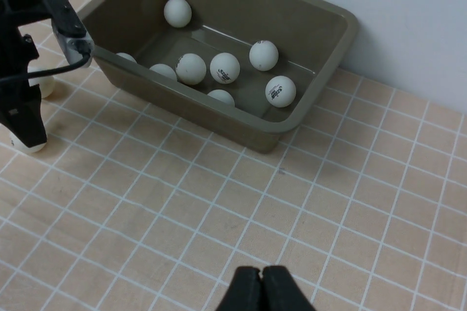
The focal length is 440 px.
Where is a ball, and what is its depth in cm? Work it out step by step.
Pixel: (281, 86)
Endpoints: (280, 76), (280, 107)
Apparent size = 107 − 76 = 31 px
Real size ≈ 3.9 cm
Distance = focal length × real size / apparent size = 440 × 3.9 / 31 = 55.4 cm
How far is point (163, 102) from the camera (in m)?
0.557
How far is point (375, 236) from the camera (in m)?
0.500
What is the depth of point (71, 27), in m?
0.421
